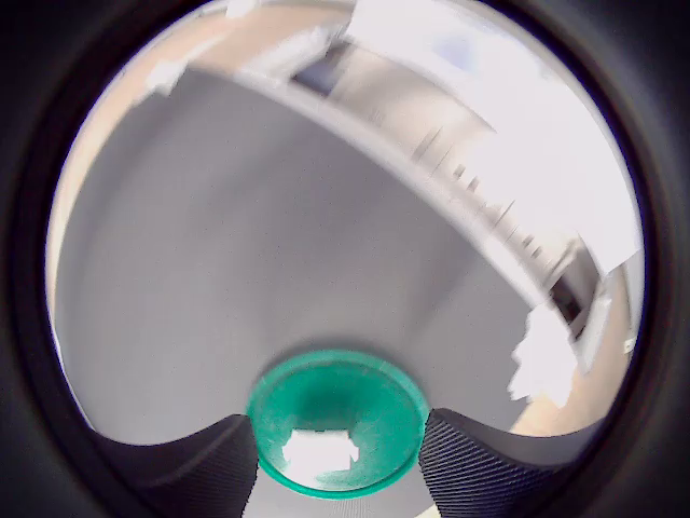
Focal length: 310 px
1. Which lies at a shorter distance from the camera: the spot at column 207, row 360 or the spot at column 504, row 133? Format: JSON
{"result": "spot at column 207, row 360"}
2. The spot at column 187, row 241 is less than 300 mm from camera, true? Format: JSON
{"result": true}
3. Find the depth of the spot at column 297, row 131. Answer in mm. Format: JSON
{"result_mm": 139}
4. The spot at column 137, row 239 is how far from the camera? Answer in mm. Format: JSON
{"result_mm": 127}
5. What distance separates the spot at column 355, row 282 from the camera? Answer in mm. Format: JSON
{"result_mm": 132}
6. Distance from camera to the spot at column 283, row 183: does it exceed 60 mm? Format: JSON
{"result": true}
